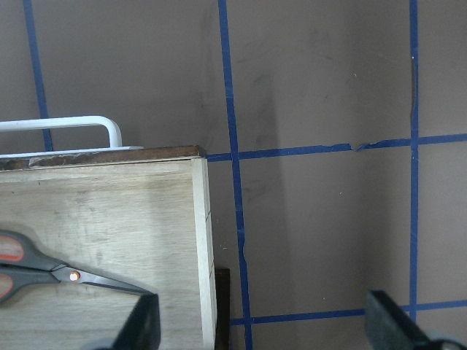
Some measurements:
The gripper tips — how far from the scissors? 0.290 m
